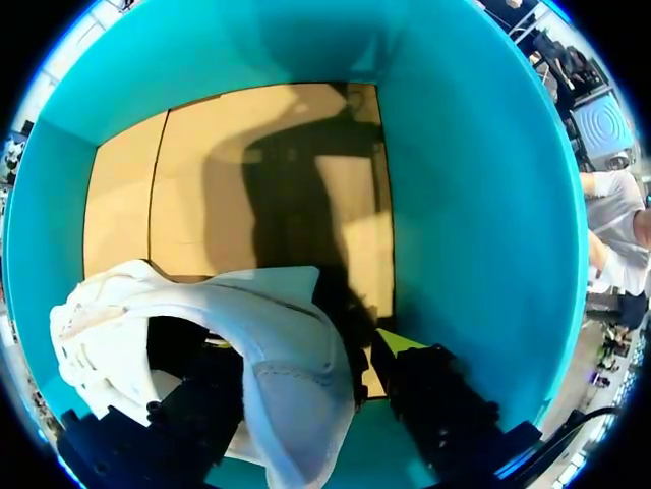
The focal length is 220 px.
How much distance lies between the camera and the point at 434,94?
0.254 feet

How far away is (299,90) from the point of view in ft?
0.500

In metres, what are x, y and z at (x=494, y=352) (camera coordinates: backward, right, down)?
(-0.052, 0.062, 0.037)

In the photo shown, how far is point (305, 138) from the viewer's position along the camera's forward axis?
152 millimetres

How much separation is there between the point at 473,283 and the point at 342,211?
0.103 metres

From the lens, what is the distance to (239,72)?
0.126m

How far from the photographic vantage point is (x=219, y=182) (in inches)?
5.84

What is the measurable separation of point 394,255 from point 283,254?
0.081 metres

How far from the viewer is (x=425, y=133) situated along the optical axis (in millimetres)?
96

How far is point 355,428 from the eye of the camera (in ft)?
0.379

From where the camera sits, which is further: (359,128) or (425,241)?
(359,128)

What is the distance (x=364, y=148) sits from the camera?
154 millimetres

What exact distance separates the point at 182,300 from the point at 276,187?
0.107 m

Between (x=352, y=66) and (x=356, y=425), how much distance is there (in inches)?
11.16

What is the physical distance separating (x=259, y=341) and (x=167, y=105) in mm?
237

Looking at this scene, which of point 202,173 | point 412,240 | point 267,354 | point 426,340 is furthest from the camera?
point 202,173

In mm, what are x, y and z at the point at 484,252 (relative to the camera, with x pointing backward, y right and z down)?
(-64, 60, 1)

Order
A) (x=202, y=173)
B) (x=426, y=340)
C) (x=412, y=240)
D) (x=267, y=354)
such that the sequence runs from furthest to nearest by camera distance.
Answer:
(x=202, y=173), (x=412, y=240), (x=426, y=340), (x=267, y=354)

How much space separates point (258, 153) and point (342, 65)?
0.104m

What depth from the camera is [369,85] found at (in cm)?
15.6

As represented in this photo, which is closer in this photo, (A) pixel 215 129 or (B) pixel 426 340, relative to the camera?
(B) pixel 426 340

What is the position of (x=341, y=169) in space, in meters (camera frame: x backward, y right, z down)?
(-0.153, 0.013, -0.060)
